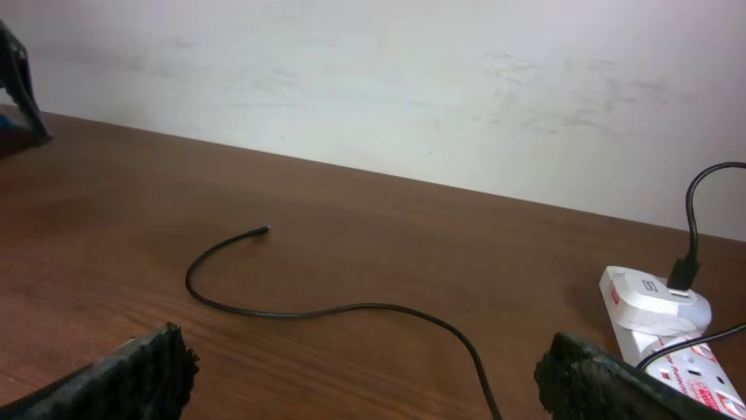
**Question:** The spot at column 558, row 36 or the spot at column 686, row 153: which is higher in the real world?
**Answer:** the spot at column 558, row 36

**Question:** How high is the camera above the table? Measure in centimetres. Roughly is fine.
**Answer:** around 25 cm

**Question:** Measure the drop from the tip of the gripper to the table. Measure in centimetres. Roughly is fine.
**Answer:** around 18 cm

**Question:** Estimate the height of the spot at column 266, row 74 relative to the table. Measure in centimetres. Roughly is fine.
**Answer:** around 14 cm

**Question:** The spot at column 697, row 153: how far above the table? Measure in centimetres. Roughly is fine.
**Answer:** around 11 cm

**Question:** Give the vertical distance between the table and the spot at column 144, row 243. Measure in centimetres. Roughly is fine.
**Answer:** around 0 cm

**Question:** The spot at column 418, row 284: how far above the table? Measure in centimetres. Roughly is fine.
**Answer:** around 0 cm

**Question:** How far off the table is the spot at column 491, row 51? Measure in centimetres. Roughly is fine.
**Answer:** around 21 cm

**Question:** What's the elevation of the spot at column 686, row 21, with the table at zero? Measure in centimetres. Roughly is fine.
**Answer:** around 27 cm

